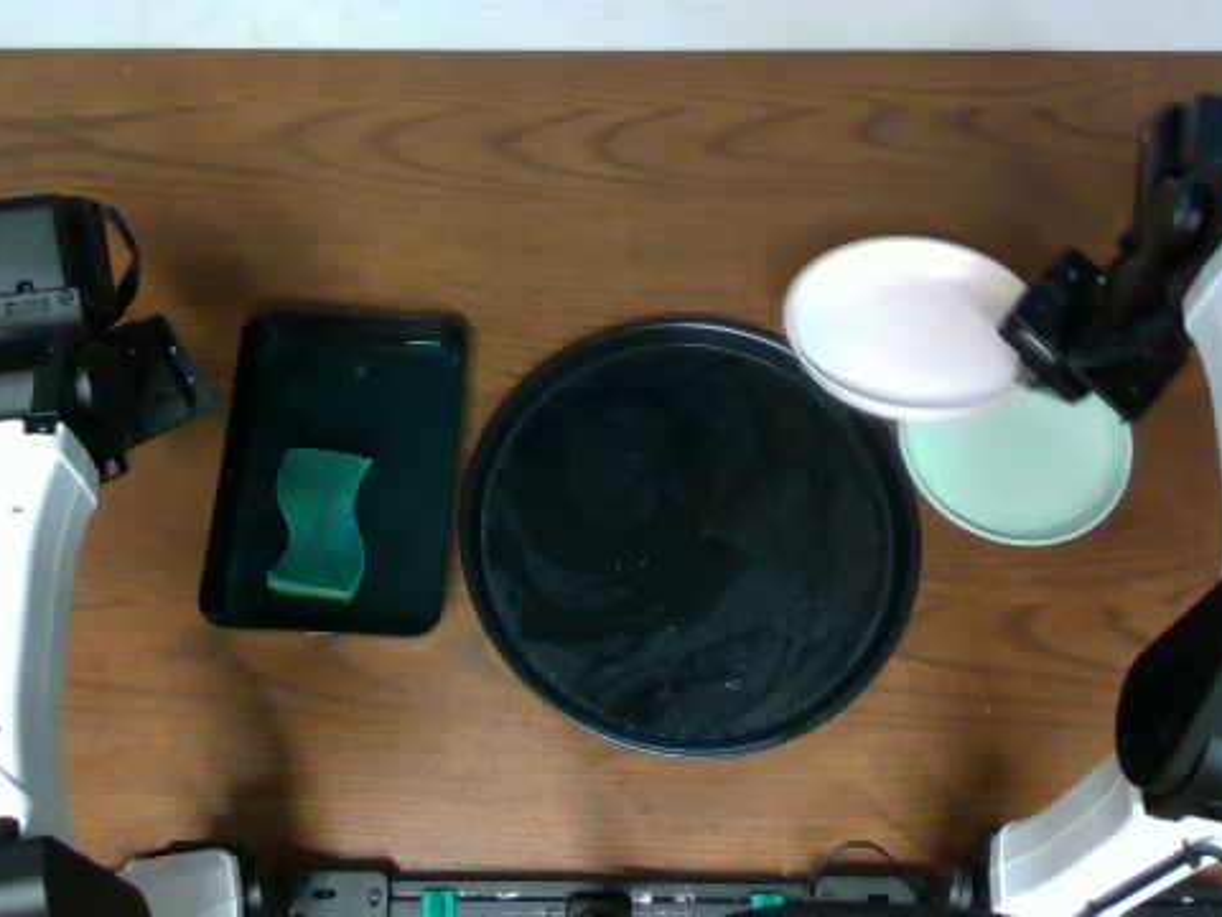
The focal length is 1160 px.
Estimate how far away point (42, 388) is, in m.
0.50
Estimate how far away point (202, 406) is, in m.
0.72
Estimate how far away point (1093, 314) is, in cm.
68.9
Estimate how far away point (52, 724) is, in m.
0.46
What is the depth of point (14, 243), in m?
0.56
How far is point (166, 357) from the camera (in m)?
0.71
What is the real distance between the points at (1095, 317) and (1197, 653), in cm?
28.0
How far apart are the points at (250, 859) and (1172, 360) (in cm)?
65.6
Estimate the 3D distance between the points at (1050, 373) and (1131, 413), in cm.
5.3
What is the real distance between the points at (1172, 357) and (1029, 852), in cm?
31.9
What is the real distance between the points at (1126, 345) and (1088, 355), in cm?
3.1
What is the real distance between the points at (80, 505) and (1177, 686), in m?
0.47
